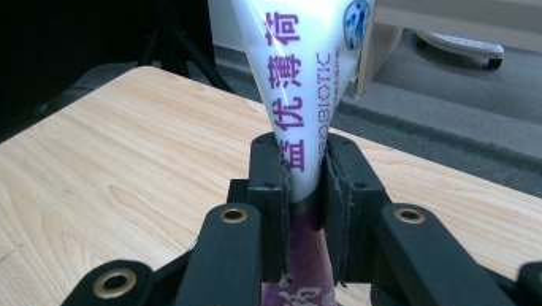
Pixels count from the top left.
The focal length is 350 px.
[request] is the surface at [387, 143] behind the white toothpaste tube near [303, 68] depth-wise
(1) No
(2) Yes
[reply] 2
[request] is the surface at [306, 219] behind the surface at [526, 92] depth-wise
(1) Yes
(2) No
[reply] 2
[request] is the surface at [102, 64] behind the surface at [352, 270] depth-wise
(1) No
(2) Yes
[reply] 2
